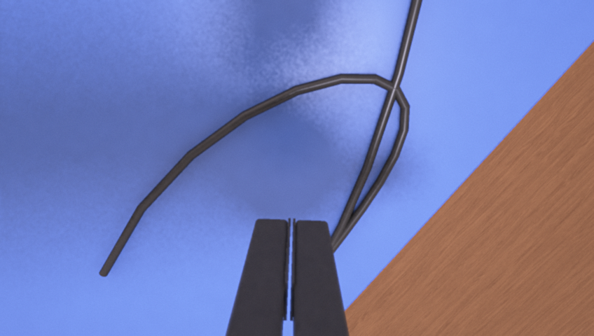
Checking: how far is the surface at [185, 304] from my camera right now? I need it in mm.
roughly 197mm
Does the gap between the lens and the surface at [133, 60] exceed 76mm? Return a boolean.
true
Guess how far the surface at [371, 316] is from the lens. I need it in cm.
roughly 114.2cm
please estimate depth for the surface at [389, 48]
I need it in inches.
roughly 6.1in
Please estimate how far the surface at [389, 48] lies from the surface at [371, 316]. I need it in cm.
roughly 112.5cm
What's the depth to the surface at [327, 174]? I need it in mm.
roughly 174mm
